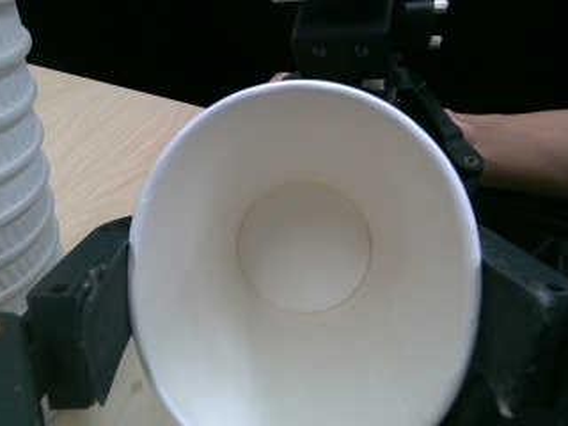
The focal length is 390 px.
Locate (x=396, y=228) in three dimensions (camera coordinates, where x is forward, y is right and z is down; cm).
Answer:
(9.8, 2.7, 0.4)

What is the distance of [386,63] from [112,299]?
0.522ft

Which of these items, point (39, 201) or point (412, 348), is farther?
point (39, 201)

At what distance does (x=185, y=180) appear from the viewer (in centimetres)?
8.6

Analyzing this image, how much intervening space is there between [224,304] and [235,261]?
1.5 centimetres

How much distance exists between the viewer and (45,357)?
0.063 metres

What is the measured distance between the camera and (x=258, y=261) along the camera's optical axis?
120 mm

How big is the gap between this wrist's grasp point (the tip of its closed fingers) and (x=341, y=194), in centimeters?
2.1

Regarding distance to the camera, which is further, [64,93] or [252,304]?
[64,93]

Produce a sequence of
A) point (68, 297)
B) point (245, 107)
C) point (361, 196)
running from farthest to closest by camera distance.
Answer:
point (361, 196)
point (245, 107)
point (68, 297)

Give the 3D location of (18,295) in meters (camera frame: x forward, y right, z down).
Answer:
(0.129, -0.095, 0.030)

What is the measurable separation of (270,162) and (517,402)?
0.070 meters

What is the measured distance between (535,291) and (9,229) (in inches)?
5.46

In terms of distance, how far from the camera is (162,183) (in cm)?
8.2

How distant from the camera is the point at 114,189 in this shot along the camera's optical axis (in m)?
0.334

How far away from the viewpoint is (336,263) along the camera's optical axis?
11.8 centimetres

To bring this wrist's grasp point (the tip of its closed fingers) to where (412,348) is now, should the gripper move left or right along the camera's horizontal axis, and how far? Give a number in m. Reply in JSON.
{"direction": "right", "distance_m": 0.030}

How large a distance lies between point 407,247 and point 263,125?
0.149 ft

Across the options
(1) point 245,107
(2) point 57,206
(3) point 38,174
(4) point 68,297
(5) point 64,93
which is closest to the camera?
(4) point 68,297

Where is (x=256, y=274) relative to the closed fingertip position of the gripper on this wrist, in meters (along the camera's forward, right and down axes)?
(0.007, -0.008, 0.012)

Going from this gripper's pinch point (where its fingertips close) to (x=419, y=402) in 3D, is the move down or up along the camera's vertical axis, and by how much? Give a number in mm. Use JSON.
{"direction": "down", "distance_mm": 31}

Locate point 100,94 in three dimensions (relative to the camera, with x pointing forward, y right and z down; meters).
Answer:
(0.488, -0.243, -0.156)

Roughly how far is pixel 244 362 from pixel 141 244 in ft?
0.132

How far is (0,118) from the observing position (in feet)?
0.326

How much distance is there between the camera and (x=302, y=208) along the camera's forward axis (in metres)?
0.114

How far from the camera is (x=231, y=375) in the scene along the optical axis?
0.303ft

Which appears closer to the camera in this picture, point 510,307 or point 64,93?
point 510,307
